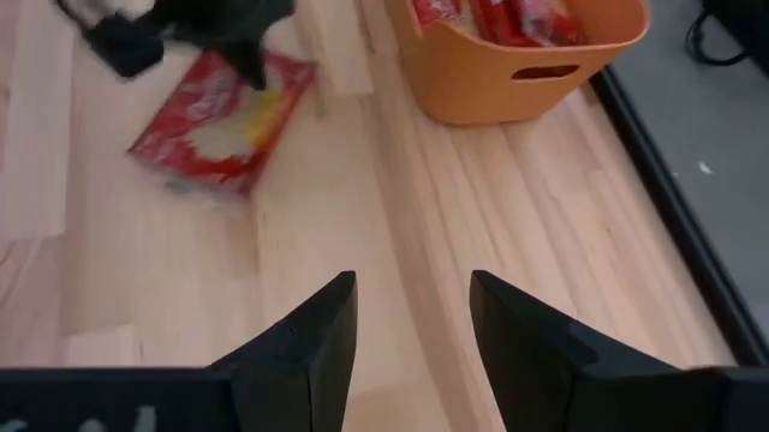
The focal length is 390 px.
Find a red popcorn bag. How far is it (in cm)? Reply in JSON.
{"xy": [209, 137], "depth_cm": 33.4}
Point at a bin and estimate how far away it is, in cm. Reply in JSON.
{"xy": [460, 67], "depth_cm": 30.4}
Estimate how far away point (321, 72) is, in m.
0.390
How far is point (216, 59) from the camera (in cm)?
36.1
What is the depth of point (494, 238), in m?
0.350
